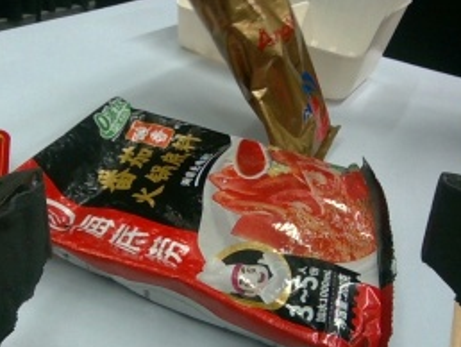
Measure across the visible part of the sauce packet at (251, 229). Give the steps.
Actual size ≈ 19.4 cm
Edges: (47, 147), (392, 286)
Apparent size = √((392 − 47)² + (286 − 147)²) = 372 px
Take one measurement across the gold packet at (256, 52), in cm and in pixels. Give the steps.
Actual size ≈ 5.4 cm
Edges: (231, 67), (299, 28)
Apparent size = √((299 − 231)² + (67 − 28)²) = 78 px
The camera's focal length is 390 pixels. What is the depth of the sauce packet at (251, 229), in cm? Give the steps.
Distance = focal length × actual size / apparent size = 390 × 19.4 / 372 = 20.3 cm
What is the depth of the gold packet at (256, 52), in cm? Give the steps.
Distance = focal length × actual size / apparent size = 390 × 5.4 / 78 = 27.0 cm
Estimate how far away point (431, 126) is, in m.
0.383
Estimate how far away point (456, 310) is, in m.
0.206
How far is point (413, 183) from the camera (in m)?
0.298
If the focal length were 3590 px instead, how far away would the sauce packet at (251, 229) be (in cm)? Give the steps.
Distance = focal length × actual size / apparent size = 3590 × 19.4 / 372 = 187.2 cm
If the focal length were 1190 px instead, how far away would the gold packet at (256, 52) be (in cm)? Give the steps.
Distance = focal length × actual size / apparent size = 1190 × 5.4 / 78 = 82.4 cm
